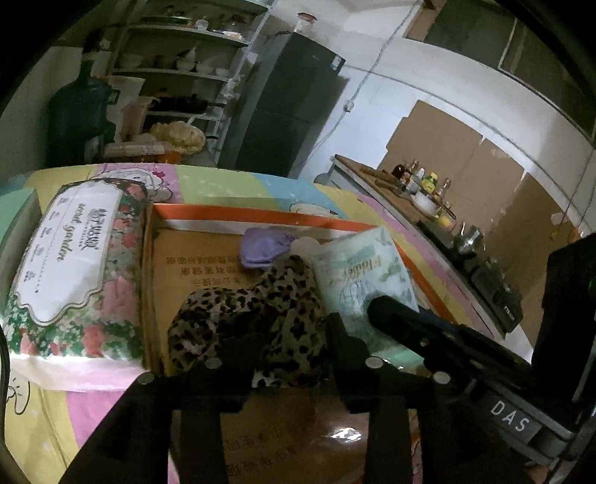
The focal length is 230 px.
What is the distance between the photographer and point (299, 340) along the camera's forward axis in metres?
0.106

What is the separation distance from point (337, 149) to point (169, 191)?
187.5 centimetres

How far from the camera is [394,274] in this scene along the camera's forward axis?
12.7 centimetres

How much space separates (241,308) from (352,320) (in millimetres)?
65

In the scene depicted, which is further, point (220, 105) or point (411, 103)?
point (220, 105)

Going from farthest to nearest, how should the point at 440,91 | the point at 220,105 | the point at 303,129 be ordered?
the point at 303,129 → the point at 220,105 → the point at 440,91

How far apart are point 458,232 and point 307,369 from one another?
1.424 m

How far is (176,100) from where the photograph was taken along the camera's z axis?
49.29 inches

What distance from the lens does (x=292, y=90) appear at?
1431 millimetres

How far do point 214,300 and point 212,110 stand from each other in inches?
78.91

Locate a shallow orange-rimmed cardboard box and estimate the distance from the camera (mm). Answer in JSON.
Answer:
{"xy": [261, 218], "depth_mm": 215}

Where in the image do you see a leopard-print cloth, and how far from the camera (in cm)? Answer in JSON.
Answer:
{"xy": [253, 317], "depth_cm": 11.6}

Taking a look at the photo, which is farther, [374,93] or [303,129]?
[303,129]

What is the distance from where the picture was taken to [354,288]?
0.440ft

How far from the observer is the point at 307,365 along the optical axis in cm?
9.9

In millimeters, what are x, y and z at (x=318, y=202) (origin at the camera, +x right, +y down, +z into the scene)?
(38, -96, 374)

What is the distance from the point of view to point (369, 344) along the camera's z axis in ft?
0.416

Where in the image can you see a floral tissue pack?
(71, 268)

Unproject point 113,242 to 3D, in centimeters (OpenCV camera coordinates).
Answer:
(-9.4, -0.9, 9.0)

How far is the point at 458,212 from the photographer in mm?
1102
